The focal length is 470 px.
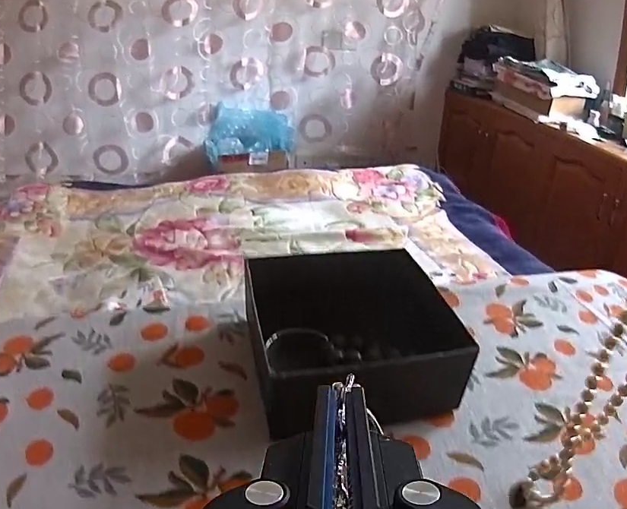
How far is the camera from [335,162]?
219.3cm

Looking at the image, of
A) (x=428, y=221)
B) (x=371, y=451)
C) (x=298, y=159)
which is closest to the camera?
(x=371, y=451)

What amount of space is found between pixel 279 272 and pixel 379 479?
0.267 meters

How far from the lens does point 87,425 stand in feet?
0.850

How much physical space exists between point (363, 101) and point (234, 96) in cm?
59.3

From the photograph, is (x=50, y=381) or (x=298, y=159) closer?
(x=50, y=381)

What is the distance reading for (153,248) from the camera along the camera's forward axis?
1059mm

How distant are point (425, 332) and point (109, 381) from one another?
227 mm

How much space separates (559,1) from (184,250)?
6.392 feet

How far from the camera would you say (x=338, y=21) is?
6.266 feet

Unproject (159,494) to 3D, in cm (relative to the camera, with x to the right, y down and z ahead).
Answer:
(-8.6, 13.0, 22.3)

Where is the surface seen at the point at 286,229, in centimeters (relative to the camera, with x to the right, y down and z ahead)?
(-6.9, -6.4, 117.6)

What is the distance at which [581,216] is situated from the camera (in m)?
1.472

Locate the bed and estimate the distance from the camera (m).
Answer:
(52,421), 0.258 m

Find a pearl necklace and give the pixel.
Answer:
(616, 326)

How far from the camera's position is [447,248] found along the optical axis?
1.133m

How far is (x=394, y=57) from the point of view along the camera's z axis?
2.024m

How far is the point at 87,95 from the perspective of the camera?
1.761m

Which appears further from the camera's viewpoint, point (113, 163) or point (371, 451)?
point (113, 163)
